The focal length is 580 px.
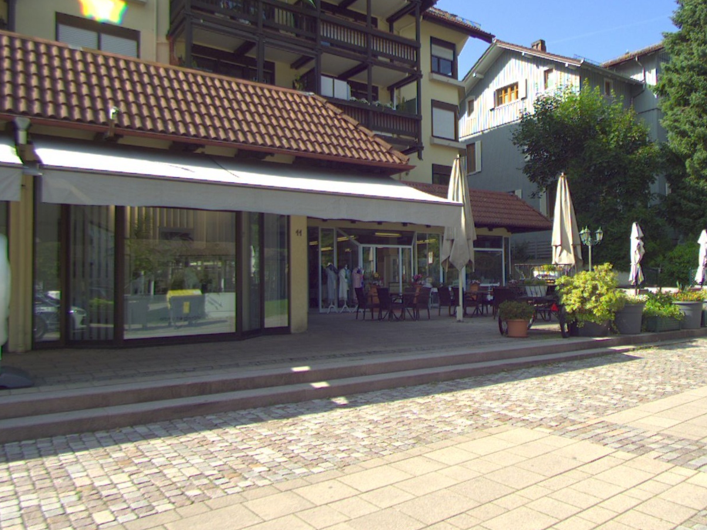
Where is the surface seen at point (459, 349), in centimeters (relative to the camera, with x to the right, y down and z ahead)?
(164, 125, 883)

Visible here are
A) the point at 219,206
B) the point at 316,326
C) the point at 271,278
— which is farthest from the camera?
the point at 316,326

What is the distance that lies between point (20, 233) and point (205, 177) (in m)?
3.31

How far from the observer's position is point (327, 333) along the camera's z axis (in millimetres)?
11513

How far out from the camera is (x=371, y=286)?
1887 centimetres

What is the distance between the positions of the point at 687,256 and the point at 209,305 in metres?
18.7

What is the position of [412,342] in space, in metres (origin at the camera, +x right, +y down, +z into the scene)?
(1.04, 1.29, 10.10)

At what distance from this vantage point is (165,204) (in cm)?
692

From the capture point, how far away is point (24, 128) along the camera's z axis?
25.1 ft

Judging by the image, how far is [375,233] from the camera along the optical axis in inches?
858

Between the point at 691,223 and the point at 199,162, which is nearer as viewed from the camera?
the point at 199,162

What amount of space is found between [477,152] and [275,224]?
2298cm

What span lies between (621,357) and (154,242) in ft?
26.6

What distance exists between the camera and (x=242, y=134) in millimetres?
9300

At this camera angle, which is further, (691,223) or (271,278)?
(691,223)

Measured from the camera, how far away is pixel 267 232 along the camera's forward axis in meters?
11.3

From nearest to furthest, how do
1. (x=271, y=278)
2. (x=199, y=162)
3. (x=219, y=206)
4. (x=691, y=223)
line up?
(x=219, y=206)
(x=199, y=162)
(x=271, y=278)
(x=691, y=223)

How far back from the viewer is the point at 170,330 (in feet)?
31.7

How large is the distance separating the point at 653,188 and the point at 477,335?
16.4m

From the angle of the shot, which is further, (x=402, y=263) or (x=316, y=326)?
(x=402, y=263)

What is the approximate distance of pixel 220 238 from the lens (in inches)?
427

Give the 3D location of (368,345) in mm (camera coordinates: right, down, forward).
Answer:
(252, 1274, 9641)

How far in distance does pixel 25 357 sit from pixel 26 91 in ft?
11.2
